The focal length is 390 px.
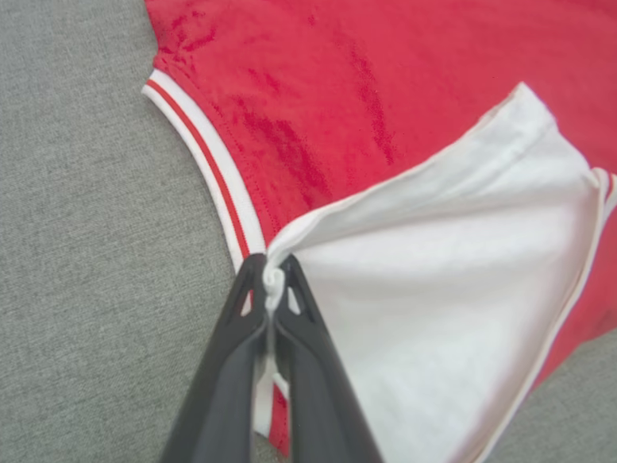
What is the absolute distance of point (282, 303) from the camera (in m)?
0.087

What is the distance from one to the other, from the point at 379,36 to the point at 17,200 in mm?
199

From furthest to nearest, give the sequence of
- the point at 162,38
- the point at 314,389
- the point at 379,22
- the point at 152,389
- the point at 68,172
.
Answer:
the point at 379,22
the point at 162,38
the point at 68,172
the point at 152,389
the point at 314,389

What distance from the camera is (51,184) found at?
161 mm

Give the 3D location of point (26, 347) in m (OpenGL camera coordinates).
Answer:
(-0.111, -0.046, -0.138)

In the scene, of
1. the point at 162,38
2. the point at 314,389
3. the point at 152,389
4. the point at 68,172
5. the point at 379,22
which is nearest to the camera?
the point at 314,389

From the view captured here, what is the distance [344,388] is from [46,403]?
0.131m

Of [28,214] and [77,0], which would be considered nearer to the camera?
[28,214]

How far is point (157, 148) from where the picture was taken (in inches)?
6.89

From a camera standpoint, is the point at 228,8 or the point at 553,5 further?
the point at 553,5

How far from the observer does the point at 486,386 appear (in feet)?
0.523

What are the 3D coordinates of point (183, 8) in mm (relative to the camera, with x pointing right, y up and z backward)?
(-64, 115, -193)

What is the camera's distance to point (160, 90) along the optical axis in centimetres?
17.9

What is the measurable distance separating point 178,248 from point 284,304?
0.089m

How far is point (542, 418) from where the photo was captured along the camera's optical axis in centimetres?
16.8

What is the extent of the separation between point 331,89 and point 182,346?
0.461 ft

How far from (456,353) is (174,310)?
0.369 feet

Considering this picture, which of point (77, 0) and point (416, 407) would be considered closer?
point (416, 407)

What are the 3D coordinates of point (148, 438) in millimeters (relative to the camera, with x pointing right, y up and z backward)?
(-60, -78, -137)

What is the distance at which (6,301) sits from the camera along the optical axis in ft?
0.466

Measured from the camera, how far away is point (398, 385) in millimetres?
149

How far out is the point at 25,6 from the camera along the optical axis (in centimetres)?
19.9
